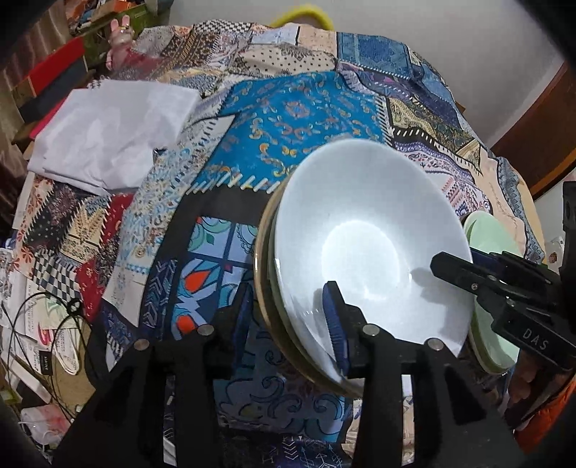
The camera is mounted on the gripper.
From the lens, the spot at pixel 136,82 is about 31.9cm away.
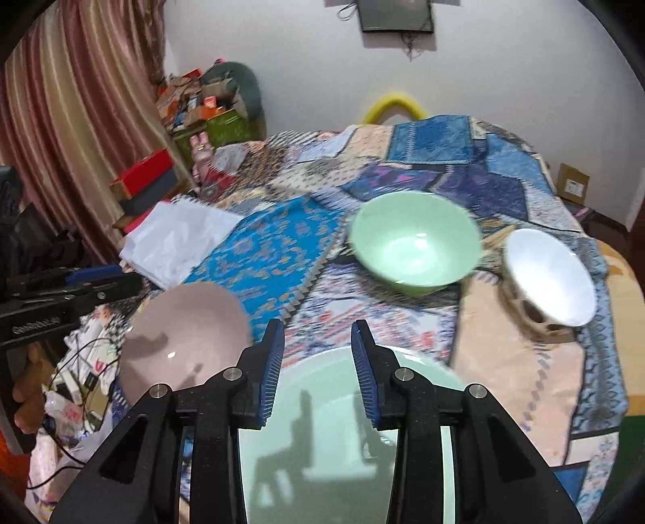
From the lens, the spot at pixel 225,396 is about 6.5cm away.
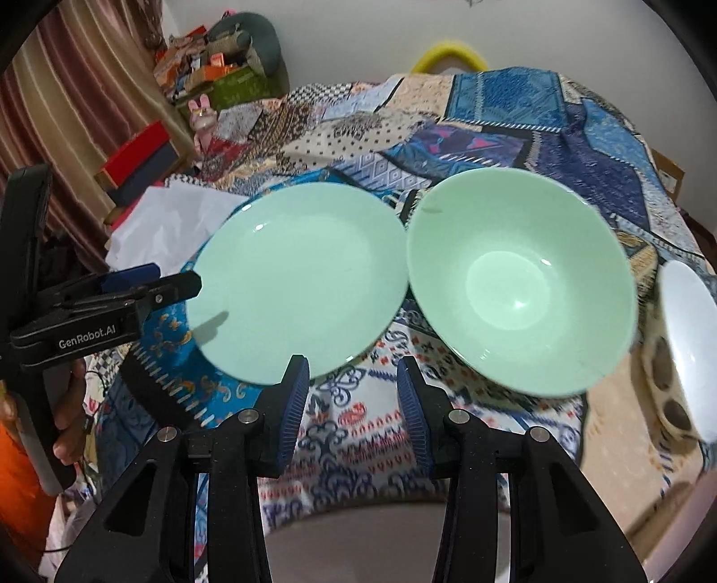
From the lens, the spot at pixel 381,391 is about 14.7cm away.
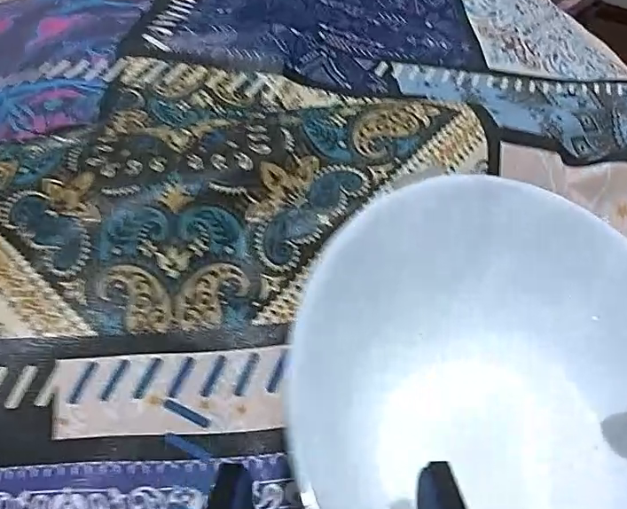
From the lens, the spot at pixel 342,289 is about 12.9cm away.
